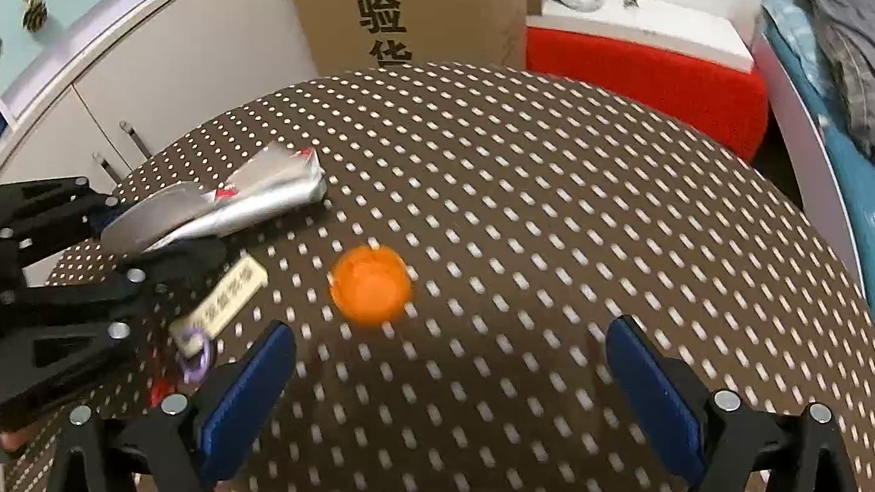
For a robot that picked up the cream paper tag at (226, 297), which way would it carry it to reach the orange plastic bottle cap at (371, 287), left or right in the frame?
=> right
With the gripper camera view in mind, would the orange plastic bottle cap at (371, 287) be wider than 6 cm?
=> Nope
